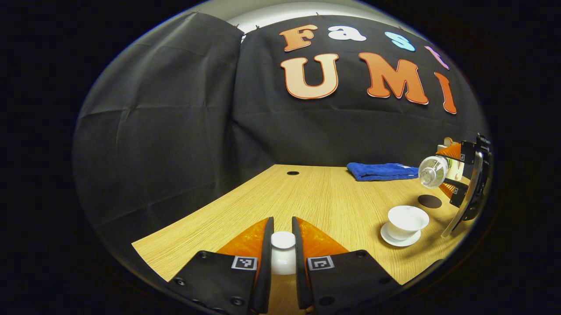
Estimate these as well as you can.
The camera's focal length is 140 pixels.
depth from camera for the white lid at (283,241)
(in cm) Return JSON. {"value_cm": 10}
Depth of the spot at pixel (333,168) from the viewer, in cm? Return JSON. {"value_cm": 69}
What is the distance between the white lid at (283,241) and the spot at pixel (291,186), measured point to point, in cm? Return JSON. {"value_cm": 41}
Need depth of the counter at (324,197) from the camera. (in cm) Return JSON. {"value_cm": 41}
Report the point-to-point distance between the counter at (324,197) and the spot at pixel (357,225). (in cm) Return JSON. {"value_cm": 17}
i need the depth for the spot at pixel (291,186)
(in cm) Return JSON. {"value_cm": 51}
